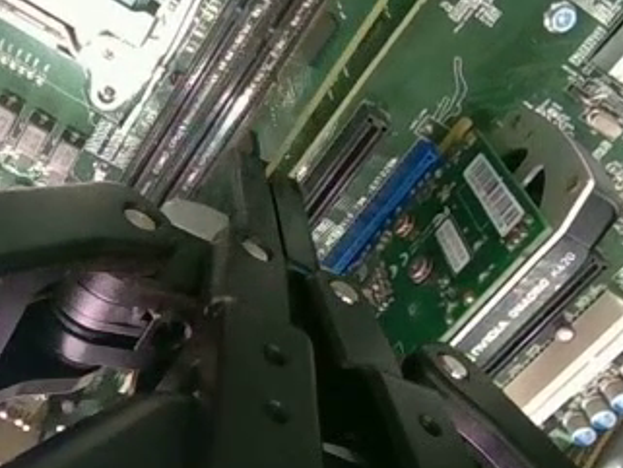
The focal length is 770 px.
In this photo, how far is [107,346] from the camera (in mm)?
111

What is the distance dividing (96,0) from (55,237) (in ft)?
0.39

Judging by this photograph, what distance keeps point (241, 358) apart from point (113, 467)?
0.02m

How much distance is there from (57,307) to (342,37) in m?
0.12

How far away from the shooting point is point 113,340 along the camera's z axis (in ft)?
0.37

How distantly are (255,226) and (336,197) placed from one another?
0.324 ft

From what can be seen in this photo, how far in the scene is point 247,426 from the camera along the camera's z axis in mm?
81

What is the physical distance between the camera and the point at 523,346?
25.4 cm

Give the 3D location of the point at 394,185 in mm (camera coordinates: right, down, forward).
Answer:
(24, -14, 230)

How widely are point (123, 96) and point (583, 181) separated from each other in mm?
122

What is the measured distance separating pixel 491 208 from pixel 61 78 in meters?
0.12

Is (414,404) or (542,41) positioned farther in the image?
(542,41)

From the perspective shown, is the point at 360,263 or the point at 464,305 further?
the point at 360,263

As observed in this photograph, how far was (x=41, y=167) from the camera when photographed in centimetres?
22.4

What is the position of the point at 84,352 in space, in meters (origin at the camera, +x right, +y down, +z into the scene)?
(-0.033, 0.017, 0.108)

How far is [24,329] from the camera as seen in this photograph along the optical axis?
0.348ft

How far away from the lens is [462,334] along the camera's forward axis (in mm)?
177

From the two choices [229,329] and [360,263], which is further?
[360,263]

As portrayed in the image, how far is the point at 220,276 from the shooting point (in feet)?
0.38

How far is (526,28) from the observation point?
215 mm

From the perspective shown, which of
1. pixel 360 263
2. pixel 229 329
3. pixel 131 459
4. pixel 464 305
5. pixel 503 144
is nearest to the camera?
pixel 131 459

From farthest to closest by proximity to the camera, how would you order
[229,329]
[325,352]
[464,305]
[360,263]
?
1. [360,263]
2. [464,305]
3. [325,352]
4. [229,329]

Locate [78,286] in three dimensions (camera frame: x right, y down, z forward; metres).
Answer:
(-0.034, 0.008, 0.108)
